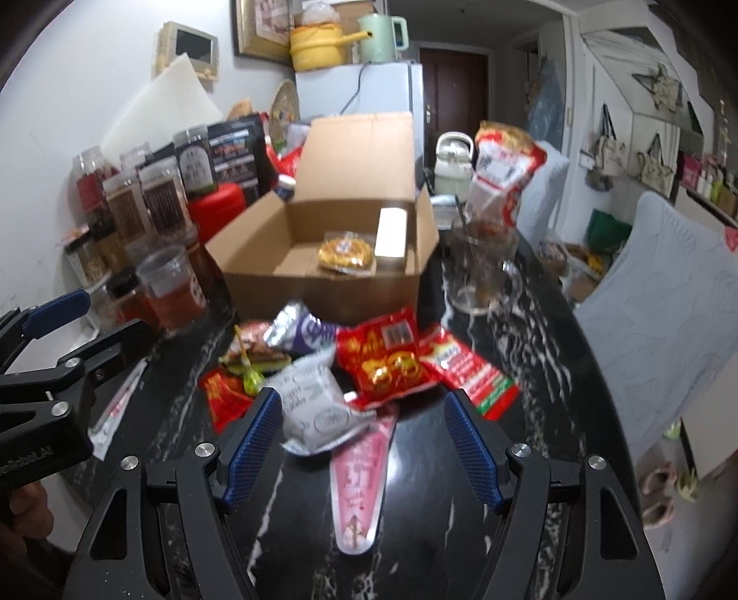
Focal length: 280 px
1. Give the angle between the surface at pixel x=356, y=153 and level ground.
36°
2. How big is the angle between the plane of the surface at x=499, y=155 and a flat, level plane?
60°
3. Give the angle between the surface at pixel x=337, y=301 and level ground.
84°
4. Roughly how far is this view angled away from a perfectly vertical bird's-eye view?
51°
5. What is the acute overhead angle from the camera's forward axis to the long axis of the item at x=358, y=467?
12°
